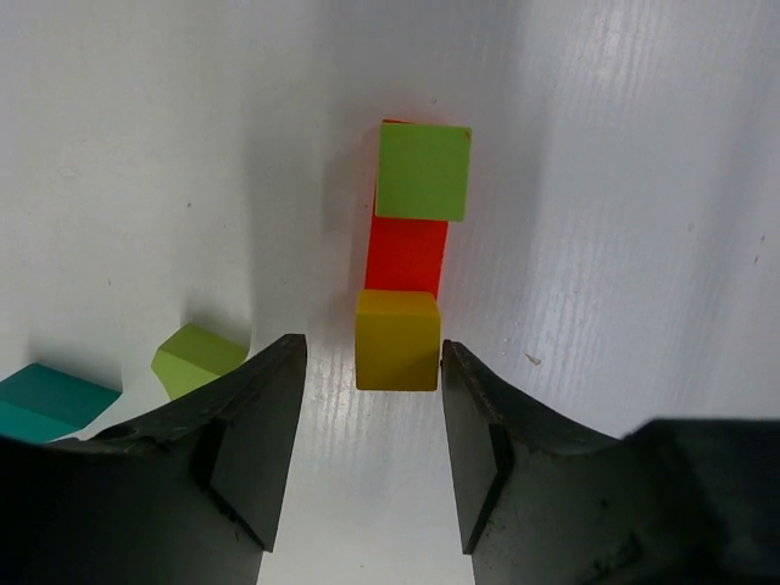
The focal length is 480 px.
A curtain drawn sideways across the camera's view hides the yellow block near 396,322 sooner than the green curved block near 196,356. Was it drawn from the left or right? right
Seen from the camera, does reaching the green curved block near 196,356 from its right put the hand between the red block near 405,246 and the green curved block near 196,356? yes
